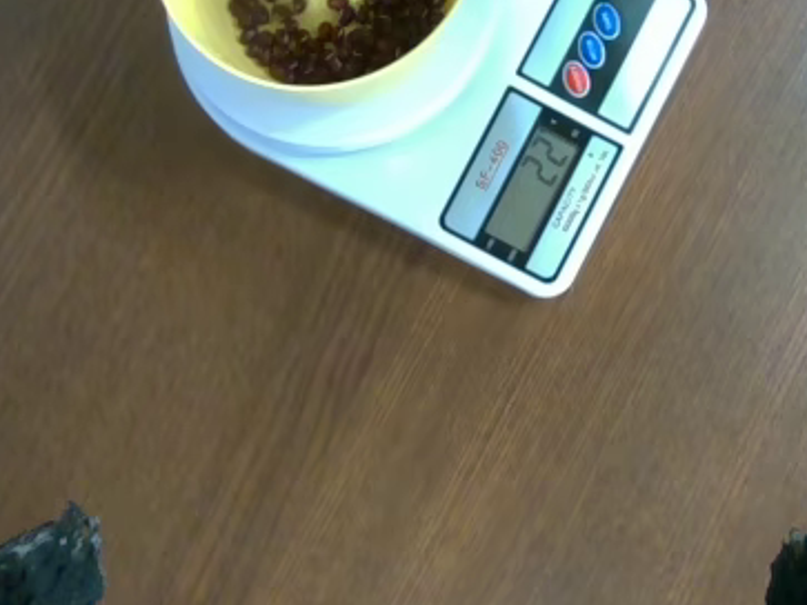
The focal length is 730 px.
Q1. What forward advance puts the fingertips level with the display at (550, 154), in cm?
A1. 23.6 centimetres

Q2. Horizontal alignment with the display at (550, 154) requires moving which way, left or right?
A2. right

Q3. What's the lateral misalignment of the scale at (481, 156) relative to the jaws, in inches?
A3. right by 0.6 inches

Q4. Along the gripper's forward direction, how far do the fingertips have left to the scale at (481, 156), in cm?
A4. 23.4 centimetres

